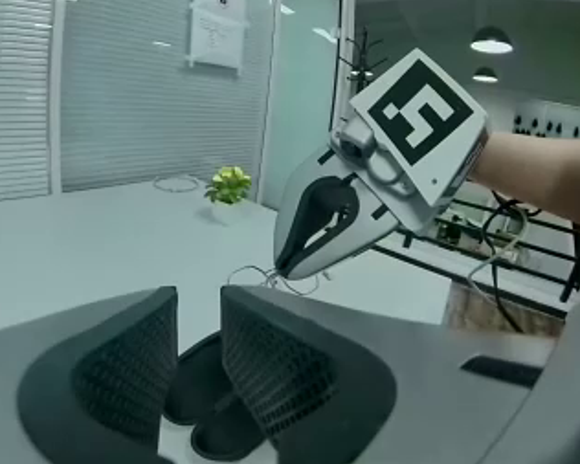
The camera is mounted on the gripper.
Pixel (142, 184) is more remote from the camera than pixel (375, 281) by twenty-six centimetres.
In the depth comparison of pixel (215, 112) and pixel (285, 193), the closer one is pixel (285, 193).
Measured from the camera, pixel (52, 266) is forty-one centimetres away.
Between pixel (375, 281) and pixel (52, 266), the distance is sixty-six centimetres.
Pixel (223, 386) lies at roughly thirty-two centimetres from the camera.
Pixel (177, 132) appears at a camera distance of ninety-nine centimetres.
